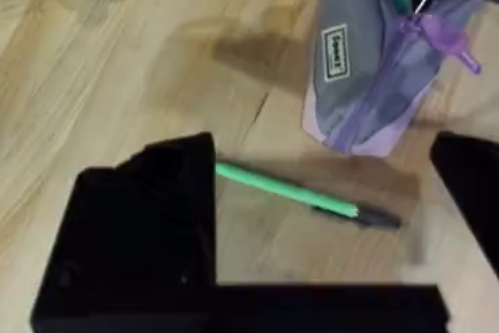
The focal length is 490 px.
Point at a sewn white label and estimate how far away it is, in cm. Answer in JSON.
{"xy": [333, 34], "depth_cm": 35.1}
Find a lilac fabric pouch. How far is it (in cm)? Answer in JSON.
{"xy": [382, 47], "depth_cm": 31.1}
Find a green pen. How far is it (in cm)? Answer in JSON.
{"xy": [367, 215], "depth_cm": 36.4}
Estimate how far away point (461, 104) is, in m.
0.385
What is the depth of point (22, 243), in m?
0.392
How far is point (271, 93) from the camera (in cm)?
40.1
